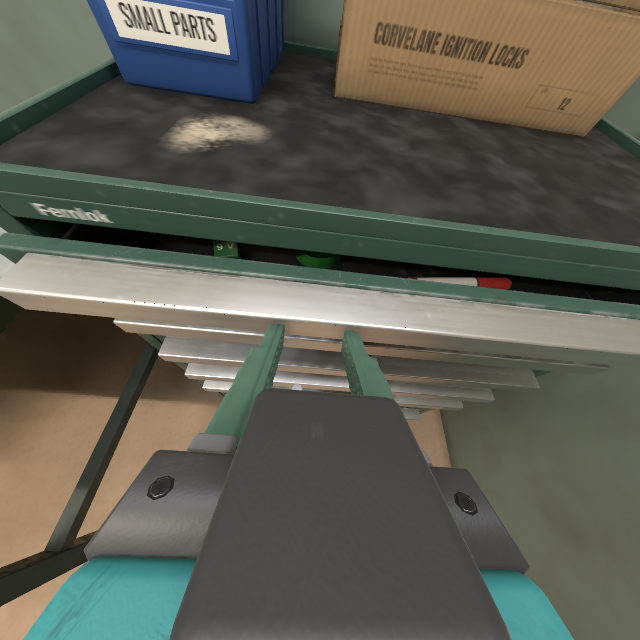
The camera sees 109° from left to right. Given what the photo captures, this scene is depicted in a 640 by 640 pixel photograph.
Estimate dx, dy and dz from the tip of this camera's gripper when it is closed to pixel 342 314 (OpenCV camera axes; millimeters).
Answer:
(21, -17, -4)

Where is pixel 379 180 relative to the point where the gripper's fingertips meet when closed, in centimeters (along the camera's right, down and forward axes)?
(5.8, -13.8, 3.5)

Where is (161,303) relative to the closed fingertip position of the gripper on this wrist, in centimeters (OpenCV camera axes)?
(-10.3, -2.4, -1.4)

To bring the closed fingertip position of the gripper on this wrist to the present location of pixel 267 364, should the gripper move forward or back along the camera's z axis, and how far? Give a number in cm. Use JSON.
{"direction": "back", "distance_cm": 5.4}

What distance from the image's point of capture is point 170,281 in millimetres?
163

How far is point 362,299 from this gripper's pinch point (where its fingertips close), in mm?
47

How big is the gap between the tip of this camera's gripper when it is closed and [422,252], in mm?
111

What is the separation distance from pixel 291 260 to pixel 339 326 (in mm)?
159

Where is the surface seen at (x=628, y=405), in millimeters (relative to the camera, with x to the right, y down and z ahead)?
(623, 173, 457)

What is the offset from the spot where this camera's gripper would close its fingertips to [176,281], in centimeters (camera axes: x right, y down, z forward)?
(-9.9, -4.1, -0.4)

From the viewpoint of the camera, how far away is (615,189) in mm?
245

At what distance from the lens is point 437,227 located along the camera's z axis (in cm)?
16.2

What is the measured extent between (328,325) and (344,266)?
0.503ft

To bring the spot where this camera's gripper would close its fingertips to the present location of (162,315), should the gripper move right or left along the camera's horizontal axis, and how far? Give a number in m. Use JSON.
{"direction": "left", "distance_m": 0.108}

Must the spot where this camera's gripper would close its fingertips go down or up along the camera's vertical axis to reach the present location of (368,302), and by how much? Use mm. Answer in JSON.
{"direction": "up", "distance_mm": 26}

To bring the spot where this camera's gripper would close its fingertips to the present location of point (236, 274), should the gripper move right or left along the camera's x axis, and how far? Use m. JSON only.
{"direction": "left", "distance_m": 0.059}

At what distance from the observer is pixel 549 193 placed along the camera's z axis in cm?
22.5

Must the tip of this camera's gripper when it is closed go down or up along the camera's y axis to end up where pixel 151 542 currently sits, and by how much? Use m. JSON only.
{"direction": "down", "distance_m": 0.026}

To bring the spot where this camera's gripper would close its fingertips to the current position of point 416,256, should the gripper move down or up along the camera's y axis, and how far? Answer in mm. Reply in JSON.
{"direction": "up", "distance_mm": 65}

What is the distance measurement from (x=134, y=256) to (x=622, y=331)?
388 mm
